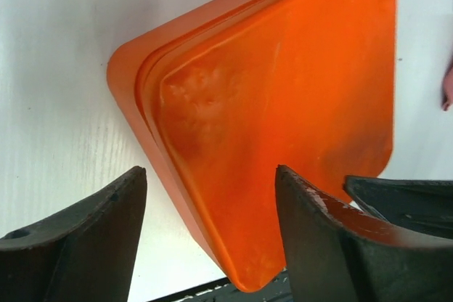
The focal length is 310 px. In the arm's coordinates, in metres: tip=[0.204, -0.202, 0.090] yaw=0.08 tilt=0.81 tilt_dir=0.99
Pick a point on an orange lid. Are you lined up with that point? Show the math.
Orange lid: pixel (250, 86)
Where the gripper would land, going straight down: (195, 163)
Gap right in the picture ≈ 0.033 m
Gap up in the picture ≈ 0.036 m
Picture right, in the arm's axes = (cos(yaw), sin(yaw)) = (cos(0.08), sin(0.08)) = (0.997, 0.080)
Picture up, in the arm's axes = (-sin(yaw), cos(yaw)) = (-0.080, 0.997)
Move = gap right · picture right + gap up · picture up = 0.033 · (0.997, 0.080) + 0.036 · (-0.080, 0.997) = (0.030, 0.039) m
New position = tip + move = (0.204, -0.202) + (0.030, 0.039) = (0.234, -0.163) m
Length of the move = √(0.030² + 0.039²) = 0.049 m
Lined up (within 0.02 m)? 0.049 ≥ 0.02, so no
